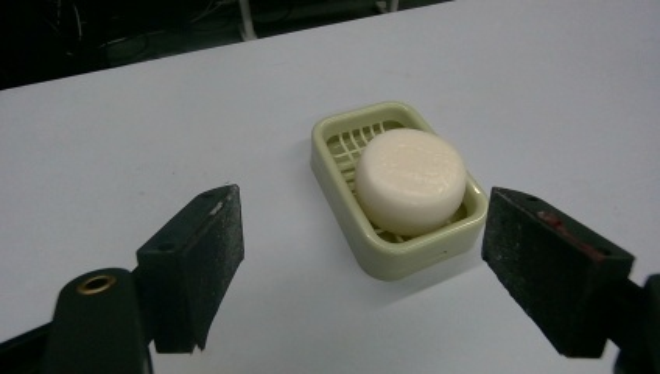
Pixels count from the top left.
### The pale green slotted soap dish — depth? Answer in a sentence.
In camera coordinates, the pale green slotted soap dish has a depth of 0.190 m.

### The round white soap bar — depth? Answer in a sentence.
In camera coordinates, the round white soap bar has a depth of 0.190 m.

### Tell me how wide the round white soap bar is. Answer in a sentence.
Width-wise, the round white soap bar comes in at 0.063 m.

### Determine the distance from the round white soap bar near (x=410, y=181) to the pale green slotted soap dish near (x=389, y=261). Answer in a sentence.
The segment joining the round white soap bar and the pale green slotted soap dish has a length of 0.046 m.

